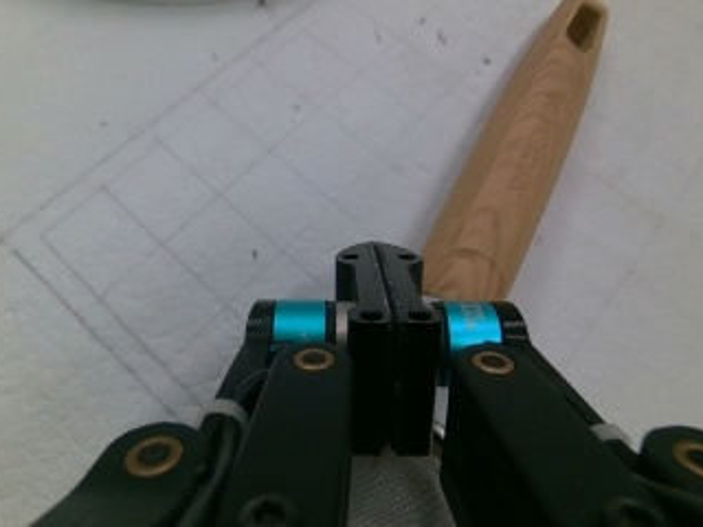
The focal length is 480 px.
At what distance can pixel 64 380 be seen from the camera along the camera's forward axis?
4.08 inches

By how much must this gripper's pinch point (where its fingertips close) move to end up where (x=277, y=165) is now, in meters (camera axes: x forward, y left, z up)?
(0.017, 0.025, 0.034)

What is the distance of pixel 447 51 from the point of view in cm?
15.3

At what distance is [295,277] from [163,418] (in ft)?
0.145

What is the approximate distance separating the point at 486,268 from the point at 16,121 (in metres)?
0.130

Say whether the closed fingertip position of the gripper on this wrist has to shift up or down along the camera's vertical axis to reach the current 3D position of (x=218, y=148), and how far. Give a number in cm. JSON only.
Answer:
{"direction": "up", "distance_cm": 3.9}

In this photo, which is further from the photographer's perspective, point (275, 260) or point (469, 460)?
point (275, 260)

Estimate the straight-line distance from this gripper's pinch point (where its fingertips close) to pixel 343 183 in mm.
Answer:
35

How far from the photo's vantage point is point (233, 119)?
134 millimetres

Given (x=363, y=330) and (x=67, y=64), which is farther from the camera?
(x=67, y=64)

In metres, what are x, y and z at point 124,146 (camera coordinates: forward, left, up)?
(0.127, 0.062, 0.032)

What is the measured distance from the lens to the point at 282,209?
12.6 centimetres

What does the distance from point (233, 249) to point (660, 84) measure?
14.6 cm

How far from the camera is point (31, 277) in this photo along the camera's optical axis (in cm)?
11.1

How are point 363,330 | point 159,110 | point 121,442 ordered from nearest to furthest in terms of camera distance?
point 121,442 < point 363,330 < point 159,110

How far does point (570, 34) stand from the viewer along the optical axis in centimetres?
14.9

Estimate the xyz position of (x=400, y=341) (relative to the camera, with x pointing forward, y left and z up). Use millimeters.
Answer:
(77, -8, -13)

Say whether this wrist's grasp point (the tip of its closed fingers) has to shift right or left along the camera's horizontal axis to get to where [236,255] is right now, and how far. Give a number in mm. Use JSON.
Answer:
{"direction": "left", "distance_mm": 34}

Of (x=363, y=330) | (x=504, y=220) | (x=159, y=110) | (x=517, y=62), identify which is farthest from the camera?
(x=517, y=62)

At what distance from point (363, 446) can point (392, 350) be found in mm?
18

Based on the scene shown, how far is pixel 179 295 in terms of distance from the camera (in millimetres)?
114

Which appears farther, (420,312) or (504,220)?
(504,220)

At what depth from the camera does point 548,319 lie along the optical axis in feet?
0.404

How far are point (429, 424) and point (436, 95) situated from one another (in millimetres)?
103

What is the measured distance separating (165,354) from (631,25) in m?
0.183

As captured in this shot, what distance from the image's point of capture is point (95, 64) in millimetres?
136

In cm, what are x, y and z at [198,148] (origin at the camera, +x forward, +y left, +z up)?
(13.0, 4.2, 3.2)
